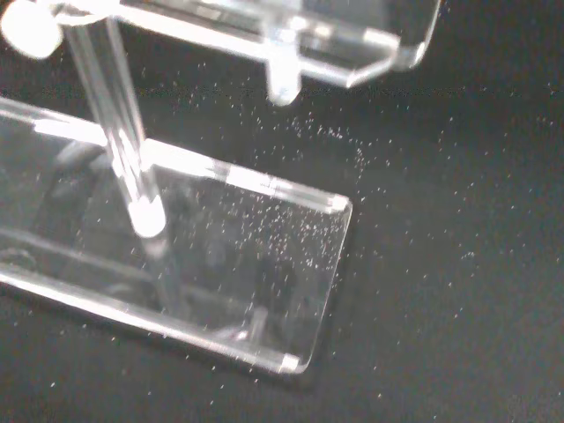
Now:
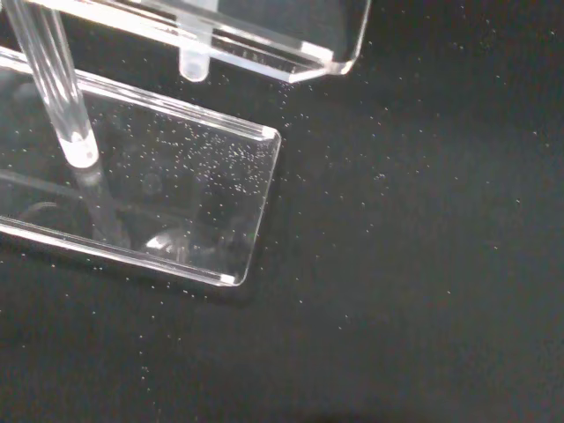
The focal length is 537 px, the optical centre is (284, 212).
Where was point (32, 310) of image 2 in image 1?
[85, 384]
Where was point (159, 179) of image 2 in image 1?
[225, 251]
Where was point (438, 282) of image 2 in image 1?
[543, 381]
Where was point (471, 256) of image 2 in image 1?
out of view
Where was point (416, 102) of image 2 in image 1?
[507, 177]
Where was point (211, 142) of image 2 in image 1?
[283, 215]
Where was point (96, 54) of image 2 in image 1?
[175, 130]
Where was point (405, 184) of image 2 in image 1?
[498, 265]
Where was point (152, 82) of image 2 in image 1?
[226, 156]
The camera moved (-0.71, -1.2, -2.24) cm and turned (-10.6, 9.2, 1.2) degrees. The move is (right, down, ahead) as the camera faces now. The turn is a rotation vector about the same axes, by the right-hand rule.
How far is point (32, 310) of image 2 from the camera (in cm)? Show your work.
Same point in image 1: (85, 384)
Lens distortion: small
Corrected for the turn = (85, 384) rotated by (10.6, -9.2, -1.2) degrees = (-6, 293)
Shift in x = -6 − 32 = -38 px
Pixels from centre = -6 − 284 = -290 px
Depth = (focal length × move right − pixels from centre × move ahead) / shift = (537 × (-0.71) − (-290) × (-2.24)) / (-38) = (-381.27 − 649.6) / (-38) = -1030.87 / (-38) = 27.1 cm
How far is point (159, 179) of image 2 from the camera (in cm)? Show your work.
Same point in image 1: (225, 251)
Lens distortion: small
Corrected for the turn = (225, 251) rotated by (10.6, -9.2, -1.2) degrees = (135, 153)
Shift in y = 153 − 179 = -26 px
Pixels from centre = 153 − 212 = -59 px
Depth = (focal length × move down − pixels from centre × move ahead) / shift = (537 × (-1.2) − (-59) × (-2.24)) / (-26) = (-644.4 − 132.16) / (-26) = -776.56 / (-26) = 29.9 cm
